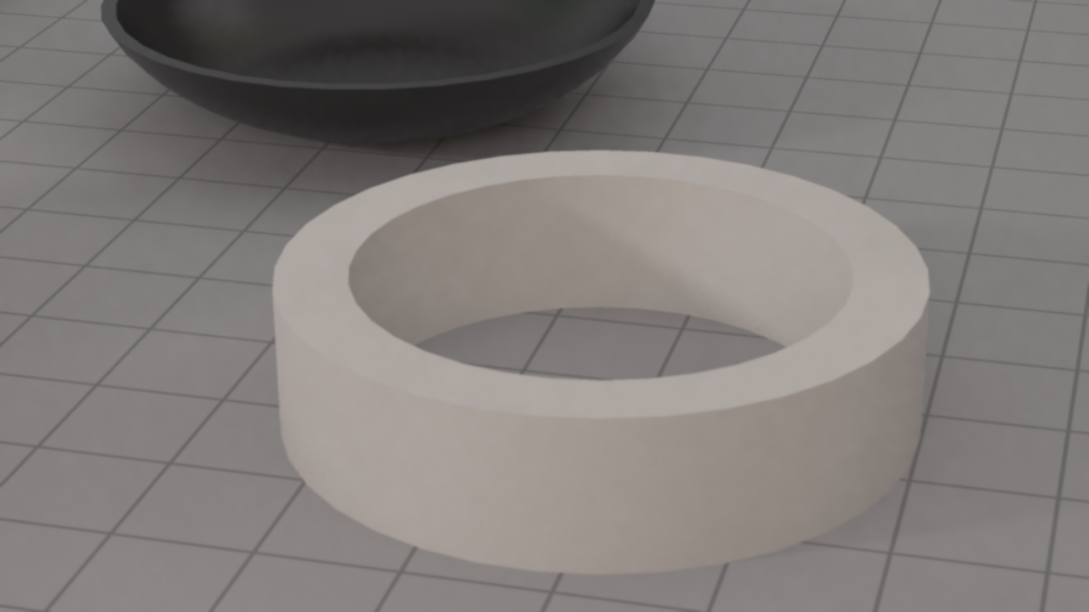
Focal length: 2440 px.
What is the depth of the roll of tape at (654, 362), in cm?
35.4
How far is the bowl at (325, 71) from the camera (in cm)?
46.8
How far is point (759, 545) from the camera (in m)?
0.337
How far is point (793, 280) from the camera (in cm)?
39.2
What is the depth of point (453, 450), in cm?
33.1
